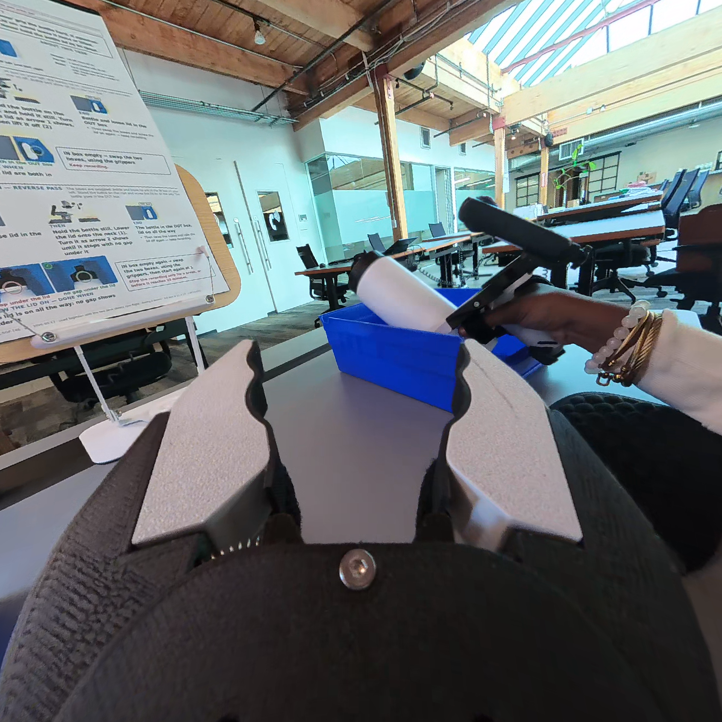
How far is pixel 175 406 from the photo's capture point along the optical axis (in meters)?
0.088

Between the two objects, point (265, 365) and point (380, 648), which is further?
point (265, 365)

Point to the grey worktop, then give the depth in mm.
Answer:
(351, 430), 356 mm

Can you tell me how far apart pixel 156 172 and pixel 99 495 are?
22.21 inches

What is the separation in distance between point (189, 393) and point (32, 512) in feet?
1.278

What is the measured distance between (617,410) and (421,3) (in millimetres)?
5285

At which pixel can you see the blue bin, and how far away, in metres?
(390, 359), 0.396 metres

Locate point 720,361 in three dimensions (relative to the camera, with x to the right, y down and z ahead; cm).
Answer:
(25.3, 0.0, 21.3)

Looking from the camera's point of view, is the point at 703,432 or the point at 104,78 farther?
the point at 104,78

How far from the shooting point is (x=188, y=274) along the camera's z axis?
47.1 centimetres

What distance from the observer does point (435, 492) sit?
0.244 metres

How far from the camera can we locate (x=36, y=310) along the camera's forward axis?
0.351 meters

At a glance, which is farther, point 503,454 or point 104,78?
point 104,78

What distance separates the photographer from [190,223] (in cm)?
48.4

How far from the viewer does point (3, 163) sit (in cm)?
34.8

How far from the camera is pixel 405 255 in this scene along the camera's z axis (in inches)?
115.50

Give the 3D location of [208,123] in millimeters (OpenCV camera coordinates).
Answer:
(-2149, -3342, 4269)

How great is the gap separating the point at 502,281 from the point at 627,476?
0.190 metres

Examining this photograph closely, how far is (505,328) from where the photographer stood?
0.347m
